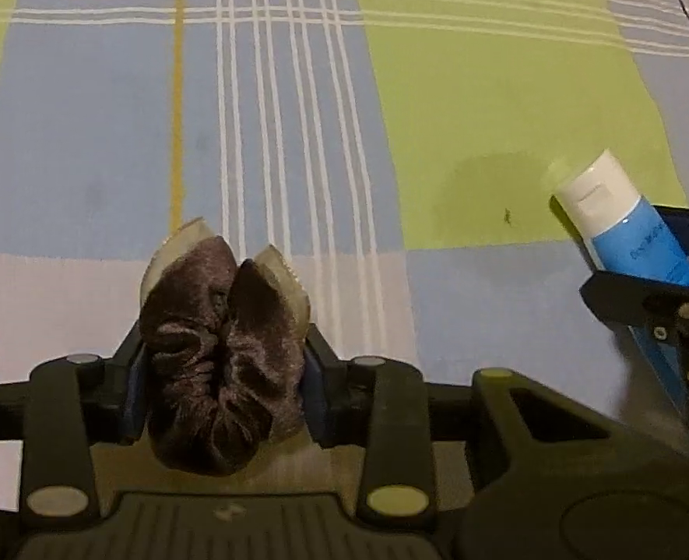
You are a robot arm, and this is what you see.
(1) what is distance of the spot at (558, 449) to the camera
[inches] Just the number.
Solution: 2.9
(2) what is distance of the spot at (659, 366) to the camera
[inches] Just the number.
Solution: 7.2
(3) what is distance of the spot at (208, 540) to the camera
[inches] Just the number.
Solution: 2.2
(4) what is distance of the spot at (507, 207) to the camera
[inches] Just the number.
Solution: 7.9
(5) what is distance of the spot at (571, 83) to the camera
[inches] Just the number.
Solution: 9.0
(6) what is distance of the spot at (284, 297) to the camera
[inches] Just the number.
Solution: 4.8
